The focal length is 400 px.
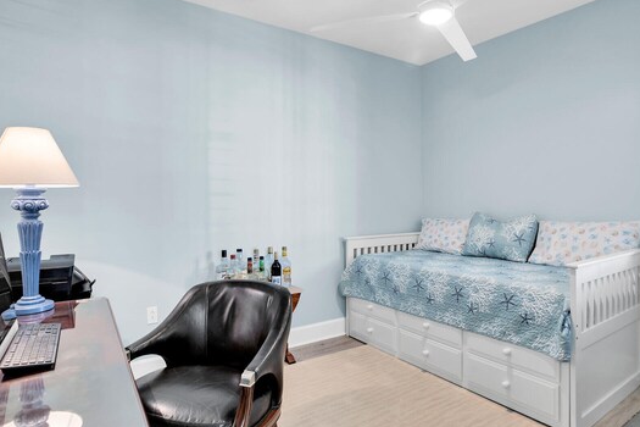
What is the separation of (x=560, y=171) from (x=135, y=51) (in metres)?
3.24

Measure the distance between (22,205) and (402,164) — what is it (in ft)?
10.5

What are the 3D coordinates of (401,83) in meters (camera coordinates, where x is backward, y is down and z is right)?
(-4.10, -1.35, 0.85)

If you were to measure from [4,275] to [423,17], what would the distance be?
2.34 metres

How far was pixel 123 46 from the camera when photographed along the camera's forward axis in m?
2.72

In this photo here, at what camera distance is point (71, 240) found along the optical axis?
2.59 m

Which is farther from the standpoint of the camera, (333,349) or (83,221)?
(333,349)

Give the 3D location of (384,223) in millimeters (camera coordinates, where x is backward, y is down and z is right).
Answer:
(-4006, 101, 652)

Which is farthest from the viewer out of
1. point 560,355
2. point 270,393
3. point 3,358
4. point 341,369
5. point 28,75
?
point 341,369

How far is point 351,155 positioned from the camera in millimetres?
3773

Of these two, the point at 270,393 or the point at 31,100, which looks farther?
the point at 31,100

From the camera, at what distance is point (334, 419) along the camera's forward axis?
90.6 inches

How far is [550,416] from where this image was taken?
2133mm

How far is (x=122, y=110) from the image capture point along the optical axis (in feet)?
8.96

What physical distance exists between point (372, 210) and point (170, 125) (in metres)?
1.97

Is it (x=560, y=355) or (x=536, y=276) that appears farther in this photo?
(x=536, y=276)

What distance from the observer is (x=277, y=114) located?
3.34m

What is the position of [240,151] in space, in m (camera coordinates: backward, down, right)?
(-3.18, -0.48, -0.61)

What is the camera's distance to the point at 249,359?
1.92m

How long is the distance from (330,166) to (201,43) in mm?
1437

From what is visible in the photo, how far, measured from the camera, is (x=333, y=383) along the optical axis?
273 cm

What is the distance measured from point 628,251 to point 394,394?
5.65ft

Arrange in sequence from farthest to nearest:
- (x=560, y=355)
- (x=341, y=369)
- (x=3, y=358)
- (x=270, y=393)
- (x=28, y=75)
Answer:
1. (x=341, y=369)
2. (x=28, y=75)
3. (x=560, y=355)
4. (x=270, y=393)
5. (x=3, y=358)
